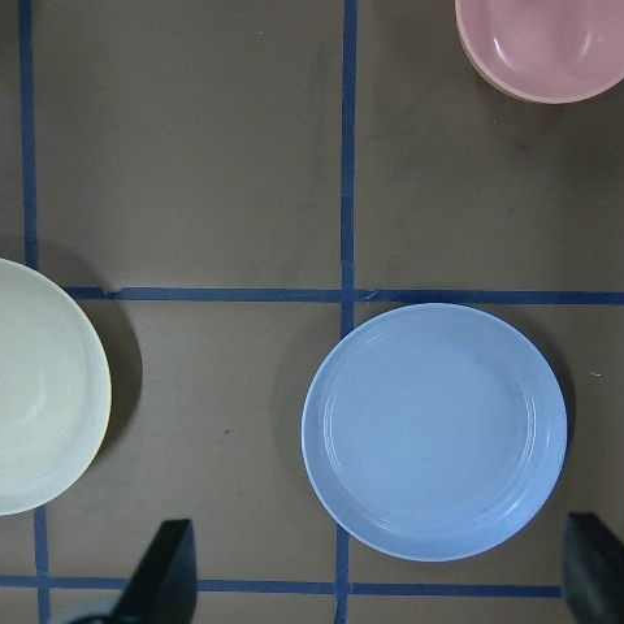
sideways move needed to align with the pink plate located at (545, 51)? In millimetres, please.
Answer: Right 146 mm.
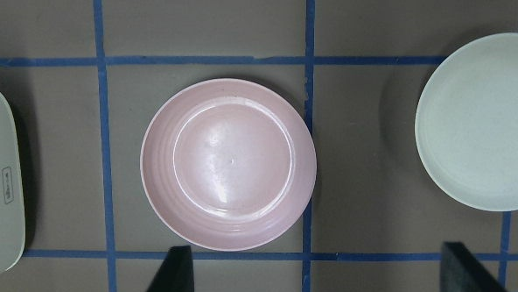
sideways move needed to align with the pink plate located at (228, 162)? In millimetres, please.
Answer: Left 80 mm.
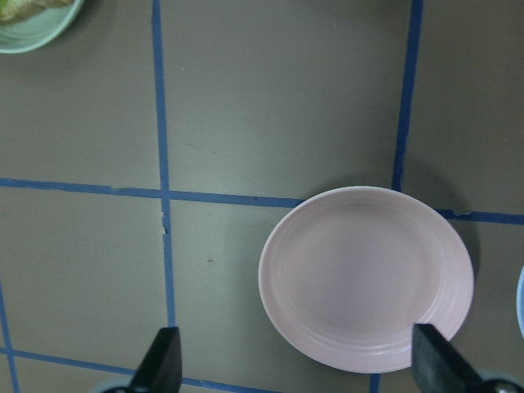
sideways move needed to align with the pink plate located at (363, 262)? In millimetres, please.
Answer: Right 88 mm.
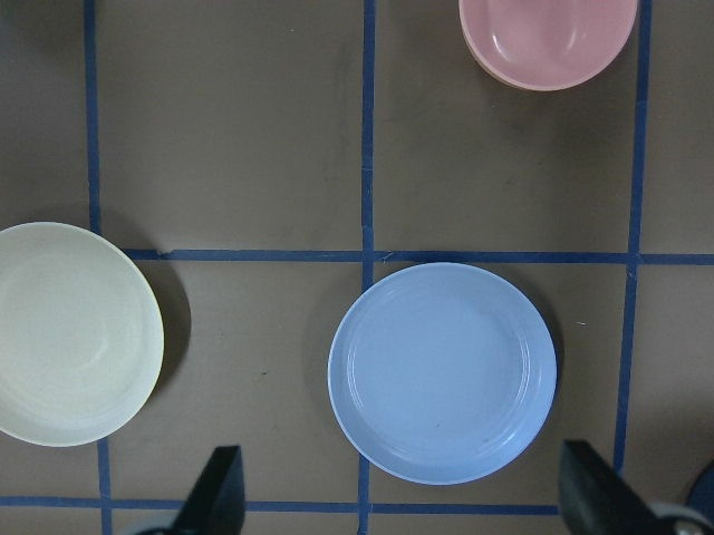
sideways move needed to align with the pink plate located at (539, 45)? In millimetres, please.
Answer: Right 142 mm.
